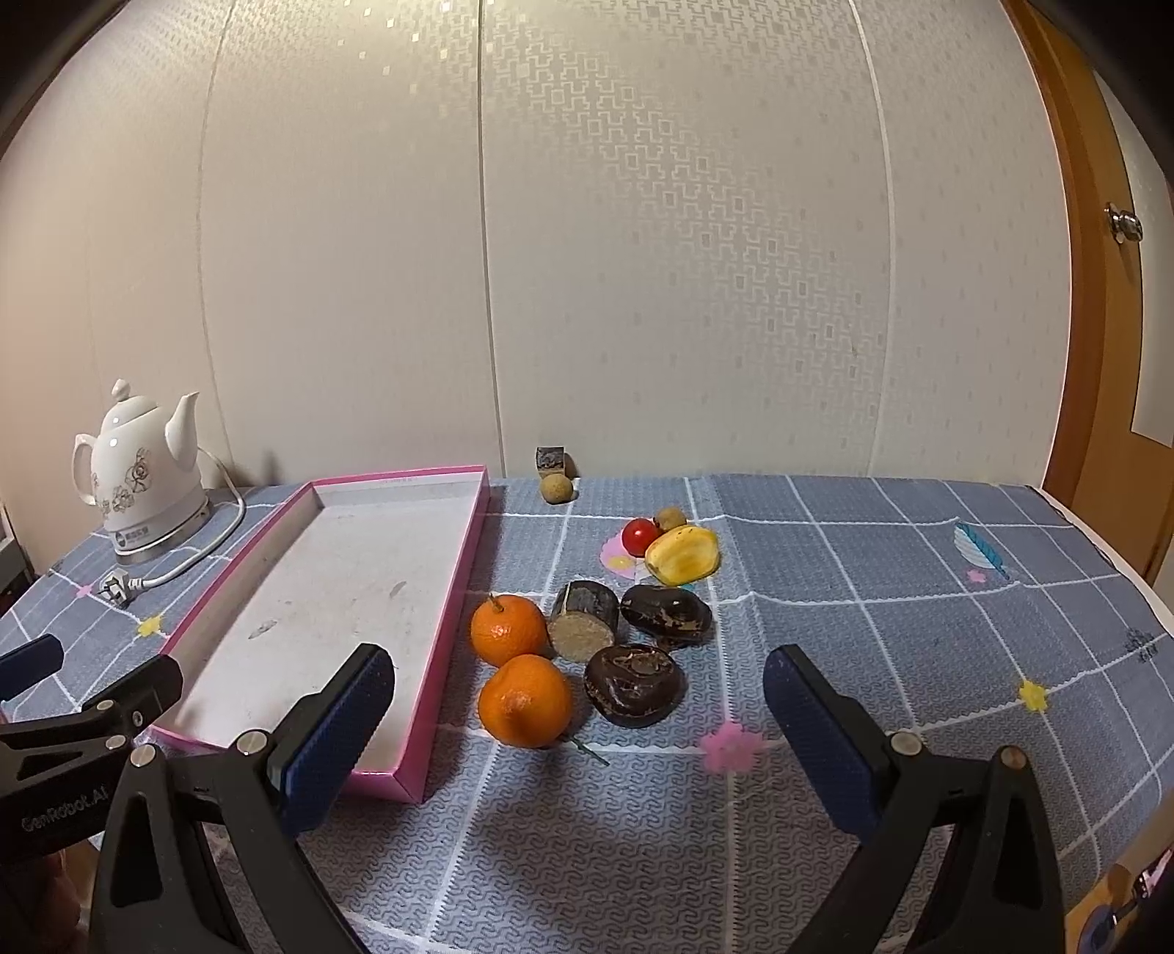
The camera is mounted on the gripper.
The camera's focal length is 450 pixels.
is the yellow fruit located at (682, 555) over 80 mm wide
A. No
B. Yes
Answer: A
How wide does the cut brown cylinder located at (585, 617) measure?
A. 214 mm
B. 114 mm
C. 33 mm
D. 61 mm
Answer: C
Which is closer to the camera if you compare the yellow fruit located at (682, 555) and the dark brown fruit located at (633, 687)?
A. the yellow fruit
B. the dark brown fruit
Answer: B
